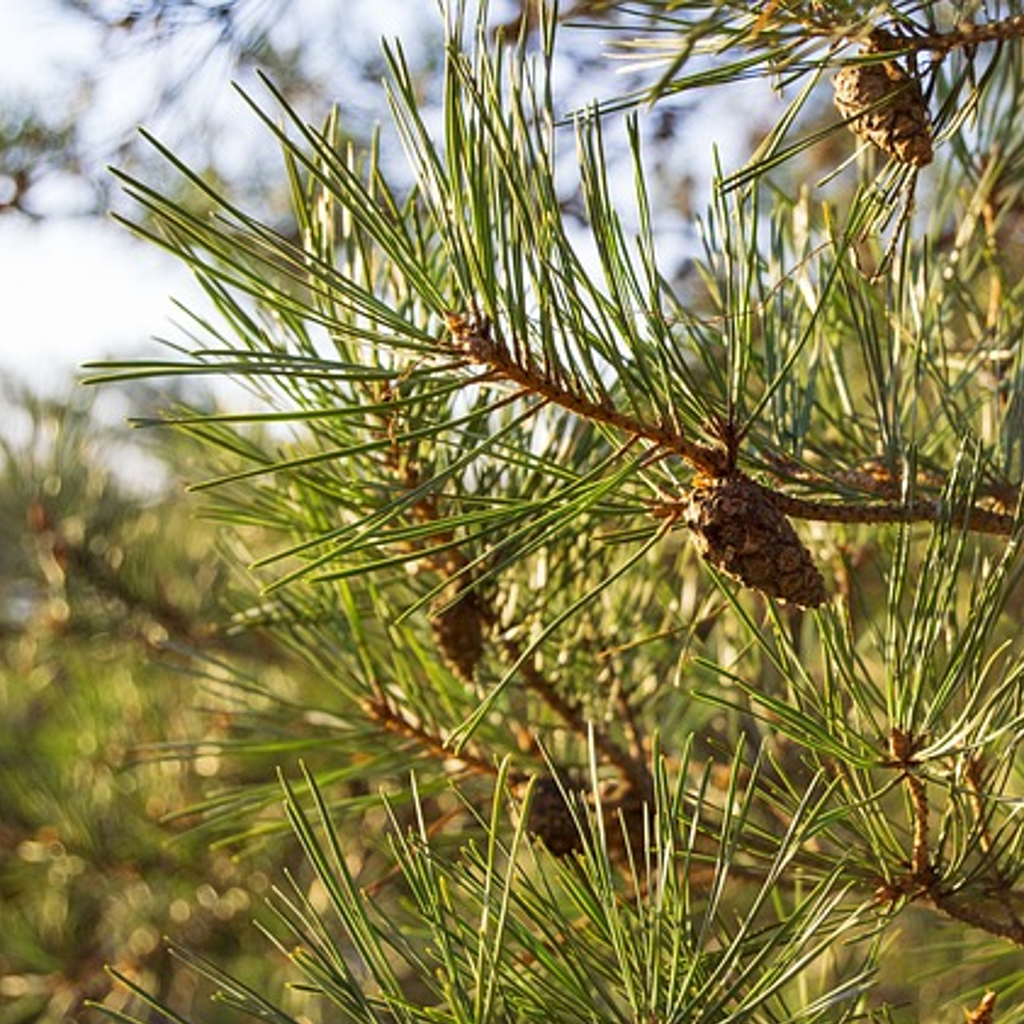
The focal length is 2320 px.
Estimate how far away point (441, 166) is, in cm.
58.2
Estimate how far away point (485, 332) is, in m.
0.57
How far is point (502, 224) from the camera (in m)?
0.57
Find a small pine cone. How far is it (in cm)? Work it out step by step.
Pixel: (752, 541)
Endpoints: (696, 487), (823, 601)
Size in pixels = √((823 − 696)² + (601 − 487)²) = 171 px
Actual size ≈ 4.2 cm
Depth = focal length × actual size ÷ size in pixels = 2320 × 4.2 ÷ 171 = 57.0 cm
